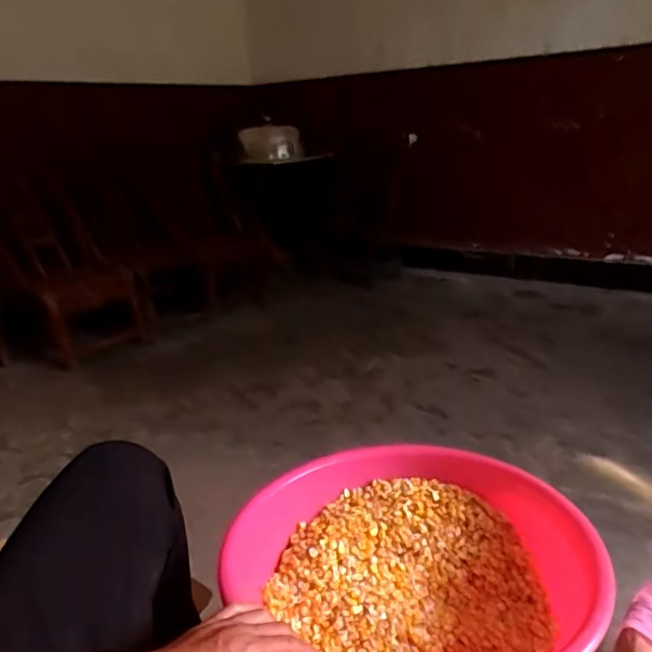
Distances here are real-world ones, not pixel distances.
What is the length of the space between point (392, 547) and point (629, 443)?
945 millimetres

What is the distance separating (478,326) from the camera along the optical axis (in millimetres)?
2093

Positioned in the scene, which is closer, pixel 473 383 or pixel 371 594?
pixel 371 594

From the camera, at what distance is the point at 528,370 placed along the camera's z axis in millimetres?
1881

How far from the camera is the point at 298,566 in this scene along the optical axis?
59.5cm

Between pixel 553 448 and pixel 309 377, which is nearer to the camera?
pixel 553 448

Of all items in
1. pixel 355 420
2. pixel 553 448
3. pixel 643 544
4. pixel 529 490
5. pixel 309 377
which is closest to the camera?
pixel 529 490

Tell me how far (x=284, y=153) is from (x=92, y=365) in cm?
137.9

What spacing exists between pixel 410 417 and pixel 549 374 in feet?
1.901

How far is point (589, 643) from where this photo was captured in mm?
398

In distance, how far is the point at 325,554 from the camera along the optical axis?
600 mm

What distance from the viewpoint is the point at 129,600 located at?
0.514 meters

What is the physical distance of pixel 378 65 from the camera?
2683 mm

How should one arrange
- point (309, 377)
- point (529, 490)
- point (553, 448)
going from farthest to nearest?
point (309, 377)
point (553, 448)
point (529, 490)

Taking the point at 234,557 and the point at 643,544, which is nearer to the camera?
the point at 234,557

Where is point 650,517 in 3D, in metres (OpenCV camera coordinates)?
(0.672, 0.395, 1.095)

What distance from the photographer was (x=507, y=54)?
2.496 m

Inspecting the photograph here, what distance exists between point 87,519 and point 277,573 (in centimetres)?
20.4

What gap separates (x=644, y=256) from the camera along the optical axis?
237.8 cm

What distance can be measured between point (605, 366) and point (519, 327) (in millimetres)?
400

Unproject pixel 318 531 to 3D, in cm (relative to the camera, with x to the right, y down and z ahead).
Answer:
(-0.8, 23.9, 63.3)

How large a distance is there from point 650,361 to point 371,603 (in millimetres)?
1487

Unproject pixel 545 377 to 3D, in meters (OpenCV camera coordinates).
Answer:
(0.727, 0.174, 1.833)
